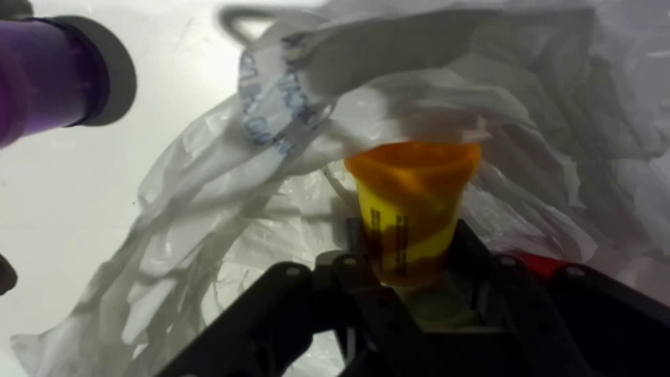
Operator: How wide do my fingers need to spread to hold the orange lid?
Robot: about 18mm
Operator: Looking at this picture, how long is the orange lid?
Robot: about 44mm
Operator: From the camera, how far is the orange lid?
Robot: about 126mm
